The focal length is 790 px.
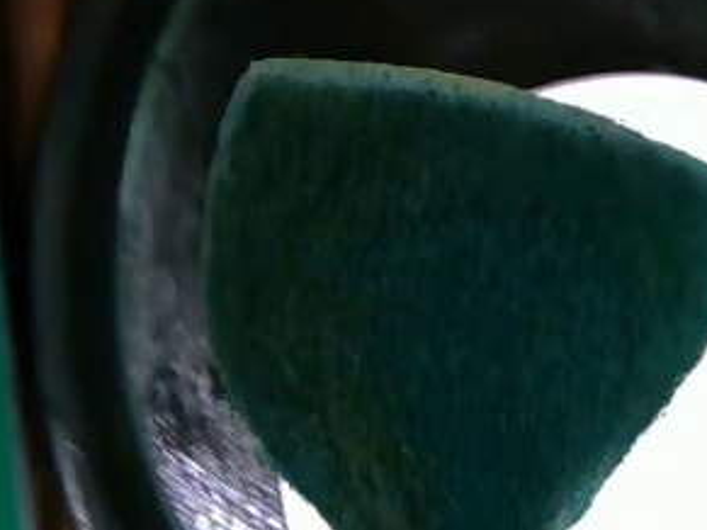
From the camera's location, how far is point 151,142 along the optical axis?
19.9cm

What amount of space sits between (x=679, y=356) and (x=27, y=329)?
0.162m

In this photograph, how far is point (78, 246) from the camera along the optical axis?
0.630ft

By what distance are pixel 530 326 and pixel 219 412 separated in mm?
141

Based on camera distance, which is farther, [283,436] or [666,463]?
[666,463]

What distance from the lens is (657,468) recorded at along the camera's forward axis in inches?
8.89

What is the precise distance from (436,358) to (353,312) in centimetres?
1.1

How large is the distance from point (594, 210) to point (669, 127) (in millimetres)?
139

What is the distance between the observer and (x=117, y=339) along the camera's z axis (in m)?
0.203

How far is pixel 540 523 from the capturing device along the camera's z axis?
80 millimetres

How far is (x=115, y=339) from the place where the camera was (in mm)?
203

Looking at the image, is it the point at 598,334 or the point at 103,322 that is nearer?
the point at 598,334

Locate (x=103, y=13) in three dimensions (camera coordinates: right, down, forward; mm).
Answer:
(-51, -52, 179)

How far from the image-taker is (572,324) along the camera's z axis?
8.2 cm

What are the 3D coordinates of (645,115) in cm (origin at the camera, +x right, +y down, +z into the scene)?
(7.8, -4.0, 20.5)

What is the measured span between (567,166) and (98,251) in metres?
0.142

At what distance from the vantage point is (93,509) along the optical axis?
191 mm

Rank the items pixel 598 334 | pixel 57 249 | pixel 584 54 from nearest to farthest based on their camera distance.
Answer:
pixel 598 334
pixel 57 249
pixel 584 54

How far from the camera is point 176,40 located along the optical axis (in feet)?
0.644

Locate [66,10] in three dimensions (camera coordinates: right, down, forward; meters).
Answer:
(-0.063, -0.057, 0.193)

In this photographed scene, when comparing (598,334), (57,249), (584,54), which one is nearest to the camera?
(598,334)

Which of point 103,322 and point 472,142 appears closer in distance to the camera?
point 472,142
